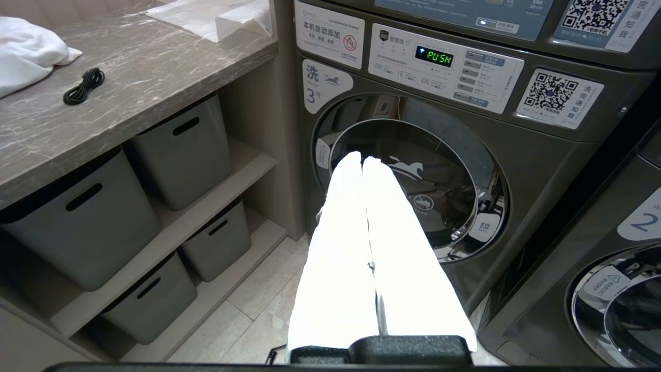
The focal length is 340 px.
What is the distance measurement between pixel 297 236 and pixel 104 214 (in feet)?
2.571

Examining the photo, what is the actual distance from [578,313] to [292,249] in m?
0.967

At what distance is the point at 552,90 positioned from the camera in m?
0.553

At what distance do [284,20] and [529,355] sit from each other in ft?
3.806

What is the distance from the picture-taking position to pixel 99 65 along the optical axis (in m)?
0.732

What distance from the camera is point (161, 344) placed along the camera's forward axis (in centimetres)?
112.3

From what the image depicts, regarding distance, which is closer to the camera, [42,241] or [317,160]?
[42,241]

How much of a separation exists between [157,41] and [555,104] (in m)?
0.870

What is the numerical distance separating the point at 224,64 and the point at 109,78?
0.233 meters

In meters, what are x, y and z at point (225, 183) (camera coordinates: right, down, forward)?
(-0.334, -0.020, 1.075)

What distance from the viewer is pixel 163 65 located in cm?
73.7

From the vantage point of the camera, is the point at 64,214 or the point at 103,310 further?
the point at 103,310

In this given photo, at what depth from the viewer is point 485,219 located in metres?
0.798

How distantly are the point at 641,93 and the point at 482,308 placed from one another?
0.864 metres

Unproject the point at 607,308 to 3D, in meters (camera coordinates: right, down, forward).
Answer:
(0.611, 0.262, 0.740)

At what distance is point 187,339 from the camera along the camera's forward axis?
1.178 metres

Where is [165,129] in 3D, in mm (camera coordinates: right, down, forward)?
(-394, -143, 806)

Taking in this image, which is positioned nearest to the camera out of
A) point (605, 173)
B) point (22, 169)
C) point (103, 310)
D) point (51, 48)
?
point (22, 169)

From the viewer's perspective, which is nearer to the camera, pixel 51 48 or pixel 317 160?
pixel 51 48

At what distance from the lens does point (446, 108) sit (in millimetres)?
670

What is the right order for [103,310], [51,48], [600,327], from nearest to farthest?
[51,48] → [600,327] → [103,310]

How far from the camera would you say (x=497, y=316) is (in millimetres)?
1021

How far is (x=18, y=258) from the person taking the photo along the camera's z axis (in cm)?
89.8
